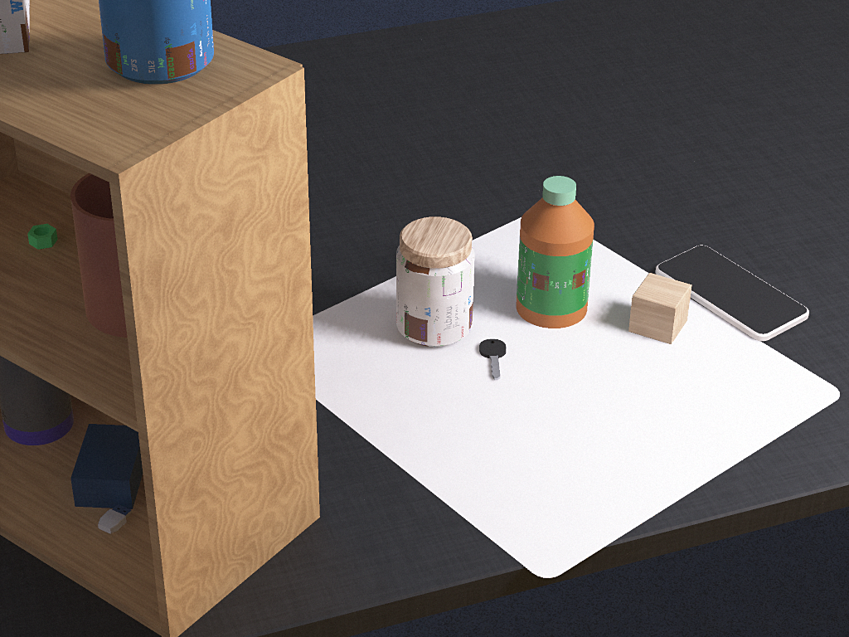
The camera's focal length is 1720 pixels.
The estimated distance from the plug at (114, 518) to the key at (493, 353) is 0.39 m.
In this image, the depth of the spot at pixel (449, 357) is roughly 1.58 m.
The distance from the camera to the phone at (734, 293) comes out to 1.65 m.
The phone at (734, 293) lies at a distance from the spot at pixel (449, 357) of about 0.29 m.
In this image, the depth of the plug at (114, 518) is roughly 1.38 m.
